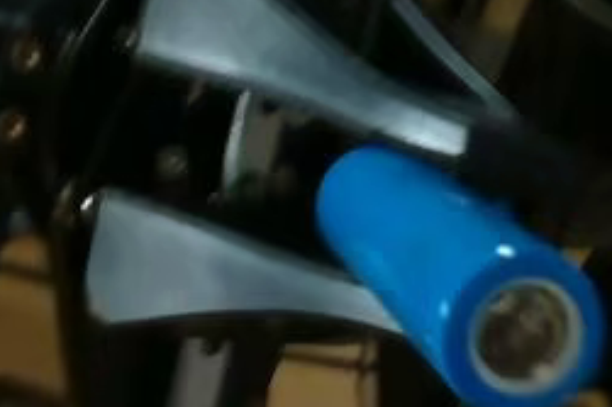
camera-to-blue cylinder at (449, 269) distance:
173 millimetres
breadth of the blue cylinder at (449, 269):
20 millimetres
